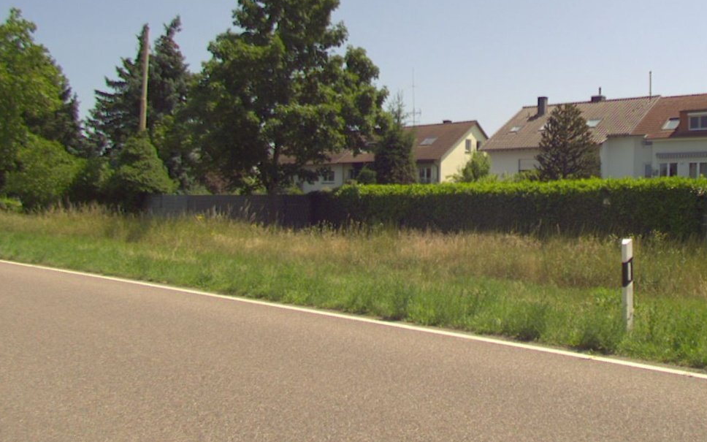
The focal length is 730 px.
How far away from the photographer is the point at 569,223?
2036cm

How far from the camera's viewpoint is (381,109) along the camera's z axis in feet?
92.4

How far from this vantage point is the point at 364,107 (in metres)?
25.7

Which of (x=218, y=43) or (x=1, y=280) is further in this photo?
(x=218, y=43)

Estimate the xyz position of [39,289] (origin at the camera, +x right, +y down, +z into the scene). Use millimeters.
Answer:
(-5393, 1143, 13721)

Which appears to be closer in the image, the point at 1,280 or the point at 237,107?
the point at 1,280

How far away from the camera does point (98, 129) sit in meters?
50.6

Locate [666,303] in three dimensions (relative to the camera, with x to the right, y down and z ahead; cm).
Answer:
(433, 113, 967)

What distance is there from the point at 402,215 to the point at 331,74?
5.68m

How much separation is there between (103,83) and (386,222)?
32.6m

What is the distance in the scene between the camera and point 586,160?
26375 mm

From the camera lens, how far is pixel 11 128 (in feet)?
153

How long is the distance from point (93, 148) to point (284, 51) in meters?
28.4

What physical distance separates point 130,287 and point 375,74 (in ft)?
50.5

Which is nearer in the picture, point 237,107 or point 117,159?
point 237,107

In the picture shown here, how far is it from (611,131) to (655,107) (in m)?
4.11

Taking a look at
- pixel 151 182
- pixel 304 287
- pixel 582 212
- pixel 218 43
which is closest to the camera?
pixel 304 287

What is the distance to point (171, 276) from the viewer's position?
14489mm

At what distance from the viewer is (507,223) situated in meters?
22.0

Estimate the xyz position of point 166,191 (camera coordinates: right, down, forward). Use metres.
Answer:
(-9.60, -1.55, 39.91)

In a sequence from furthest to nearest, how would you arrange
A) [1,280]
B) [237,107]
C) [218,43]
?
[218,43] → [237,107] → [1,280]

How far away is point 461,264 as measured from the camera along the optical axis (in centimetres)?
1380

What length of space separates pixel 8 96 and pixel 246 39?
23.8 metres
